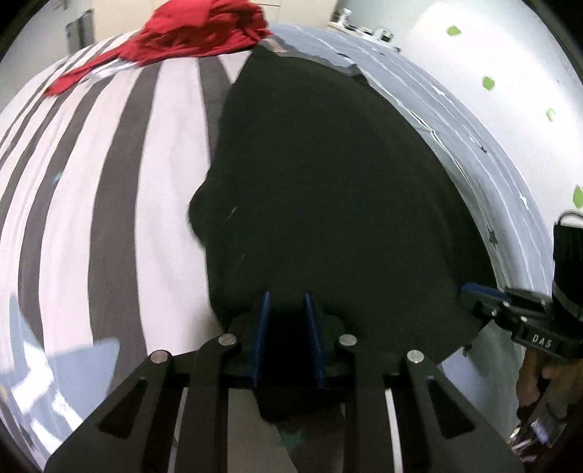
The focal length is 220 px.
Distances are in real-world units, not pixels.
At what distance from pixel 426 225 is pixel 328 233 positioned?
100mm

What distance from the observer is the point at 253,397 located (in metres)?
0.093

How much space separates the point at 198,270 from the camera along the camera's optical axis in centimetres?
12.2

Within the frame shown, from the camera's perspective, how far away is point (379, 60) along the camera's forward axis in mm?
522

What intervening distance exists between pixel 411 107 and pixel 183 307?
1.651ft

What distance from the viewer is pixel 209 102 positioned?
0.199 metres

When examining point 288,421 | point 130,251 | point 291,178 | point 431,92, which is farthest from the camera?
point 431,92

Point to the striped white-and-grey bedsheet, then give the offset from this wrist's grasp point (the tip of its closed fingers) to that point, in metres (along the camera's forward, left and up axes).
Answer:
[109,226], offset (-0.012, 0.122, 0.041)

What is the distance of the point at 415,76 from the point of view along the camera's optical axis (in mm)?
575

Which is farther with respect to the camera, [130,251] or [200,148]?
[200,148]

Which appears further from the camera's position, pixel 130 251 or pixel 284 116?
pixel 284 116

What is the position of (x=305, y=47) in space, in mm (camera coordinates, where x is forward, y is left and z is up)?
(399, -47, 459)

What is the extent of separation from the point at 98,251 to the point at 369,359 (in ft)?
0.535

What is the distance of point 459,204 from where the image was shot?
198 mm

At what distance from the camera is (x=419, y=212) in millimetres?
174

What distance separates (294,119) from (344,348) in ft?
0.607

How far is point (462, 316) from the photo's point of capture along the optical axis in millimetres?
138

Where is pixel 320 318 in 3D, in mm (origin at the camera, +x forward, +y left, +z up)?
(92, -14, -36)
